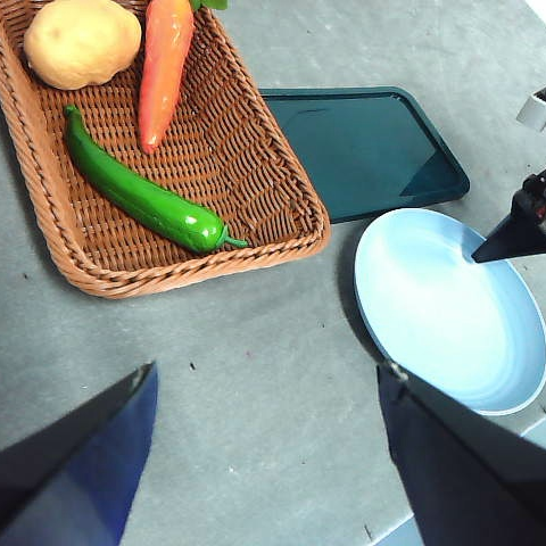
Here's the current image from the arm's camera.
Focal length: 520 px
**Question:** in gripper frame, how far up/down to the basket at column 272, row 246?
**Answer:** down: 3.1cm

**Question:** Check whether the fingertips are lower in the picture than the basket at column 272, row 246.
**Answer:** yep

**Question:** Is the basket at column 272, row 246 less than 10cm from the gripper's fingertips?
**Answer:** nope

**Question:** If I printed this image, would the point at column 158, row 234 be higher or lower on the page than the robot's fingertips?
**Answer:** higher

